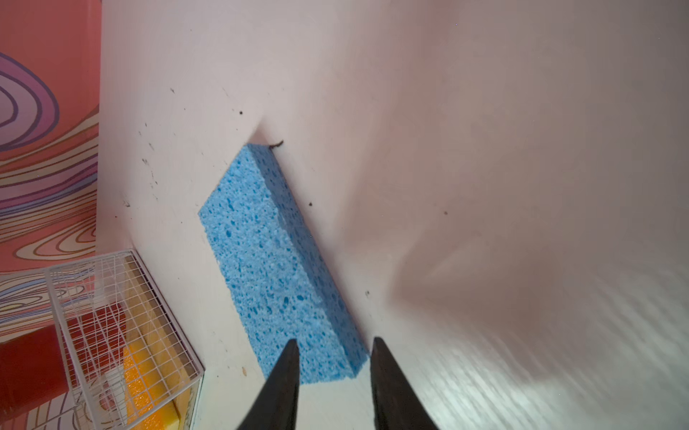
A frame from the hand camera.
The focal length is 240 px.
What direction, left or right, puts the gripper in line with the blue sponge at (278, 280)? left
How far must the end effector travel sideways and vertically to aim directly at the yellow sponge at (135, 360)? left 24.2 centimeters, down 20.2 centimeters
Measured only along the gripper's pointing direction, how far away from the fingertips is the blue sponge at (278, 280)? 3.8 centimeters
